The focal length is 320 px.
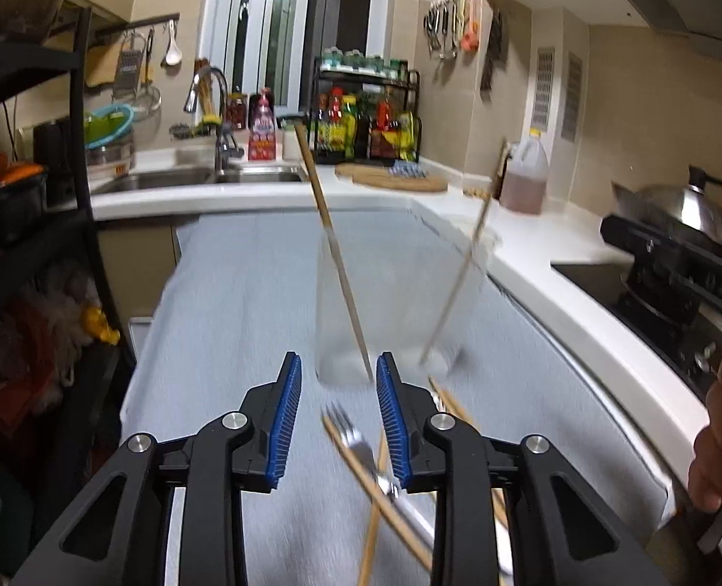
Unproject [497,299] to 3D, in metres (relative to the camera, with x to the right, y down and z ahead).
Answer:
(0.213, 0.011, 0.464)

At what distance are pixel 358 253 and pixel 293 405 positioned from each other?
0.469 feet

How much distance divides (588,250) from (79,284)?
1.271 m

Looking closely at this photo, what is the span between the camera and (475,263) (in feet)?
0.843

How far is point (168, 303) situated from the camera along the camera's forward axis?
0.374 meters

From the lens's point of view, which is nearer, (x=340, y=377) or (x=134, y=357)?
(x=340, y=377)

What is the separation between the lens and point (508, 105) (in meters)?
0.808

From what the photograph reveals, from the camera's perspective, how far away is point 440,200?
799 millimetres

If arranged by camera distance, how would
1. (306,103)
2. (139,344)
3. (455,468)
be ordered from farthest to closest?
(306,103), (139,344), (455,468)

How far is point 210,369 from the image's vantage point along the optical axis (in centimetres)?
28.6

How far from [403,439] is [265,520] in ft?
0.563

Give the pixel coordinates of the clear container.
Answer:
[391, 307]

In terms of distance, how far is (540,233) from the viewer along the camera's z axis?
2.189 feet

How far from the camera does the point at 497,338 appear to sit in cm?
38.3

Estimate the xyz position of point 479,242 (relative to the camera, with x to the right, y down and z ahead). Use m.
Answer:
(0.097, -0.041, 0.246)

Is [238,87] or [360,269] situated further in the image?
[238,87]

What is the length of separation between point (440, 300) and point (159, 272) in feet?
2.360

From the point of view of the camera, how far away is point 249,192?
2.247 feet
